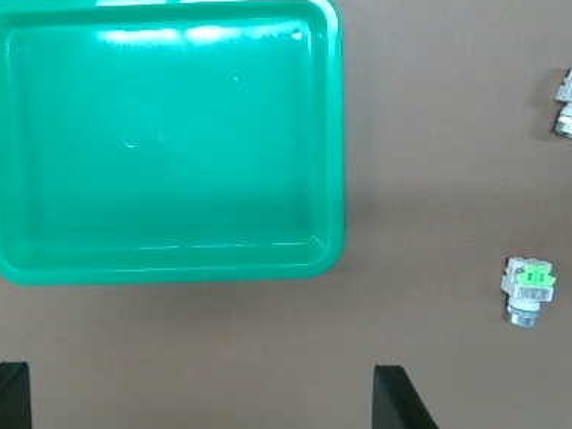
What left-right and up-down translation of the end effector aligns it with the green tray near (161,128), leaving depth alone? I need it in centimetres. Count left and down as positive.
[6.5, -5.6]
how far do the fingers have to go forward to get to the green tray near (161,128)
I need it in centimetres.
39.4
